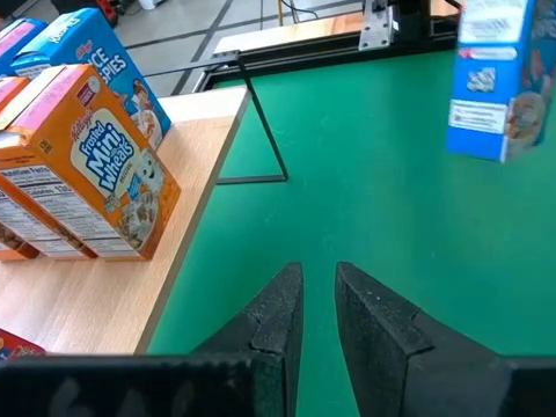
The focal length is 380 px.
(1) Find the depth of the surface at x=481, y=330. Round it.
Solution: 32 cm
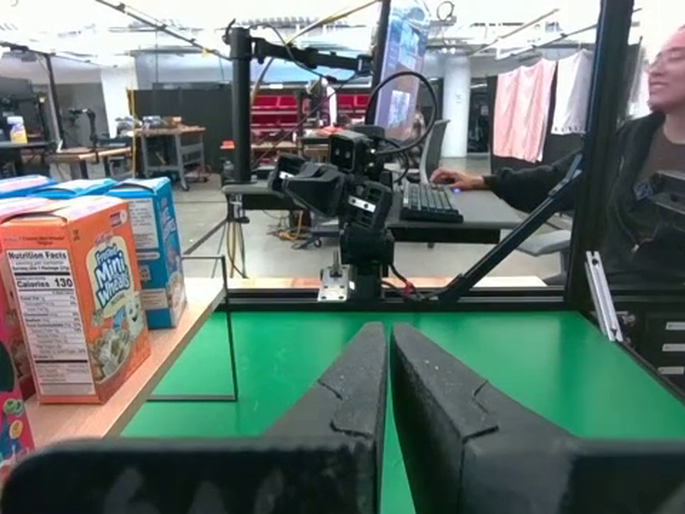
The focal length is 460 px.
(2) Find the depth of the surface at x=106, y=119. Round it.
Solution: 483 cm
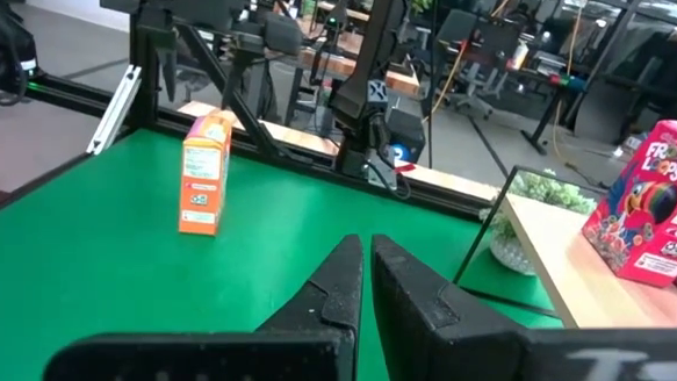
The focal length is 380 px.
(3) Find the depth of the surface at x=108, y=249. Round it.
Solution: 39 cm
